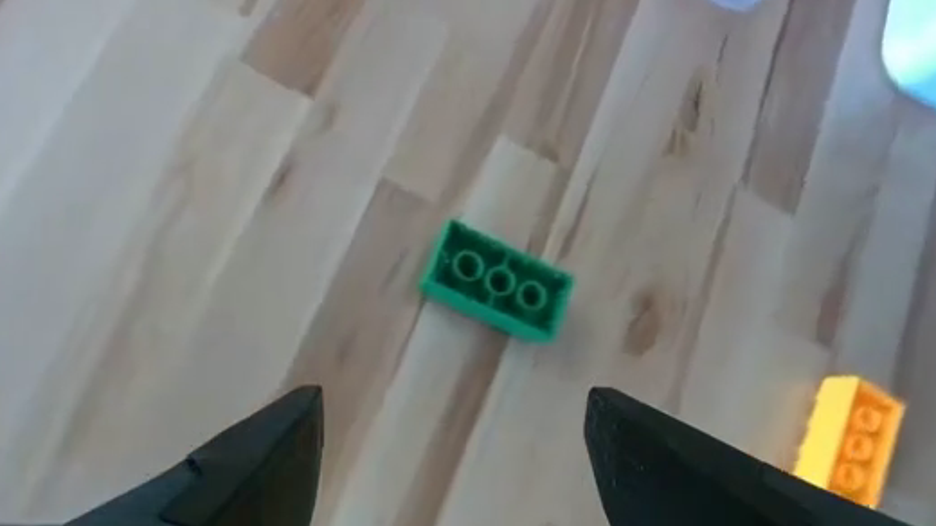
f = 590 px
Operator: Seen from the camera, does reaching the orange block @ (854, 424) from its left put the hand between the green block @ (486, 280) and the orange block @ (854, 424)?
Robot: yes
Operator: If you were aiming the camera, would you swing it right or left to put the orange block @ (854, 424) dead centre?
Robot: right
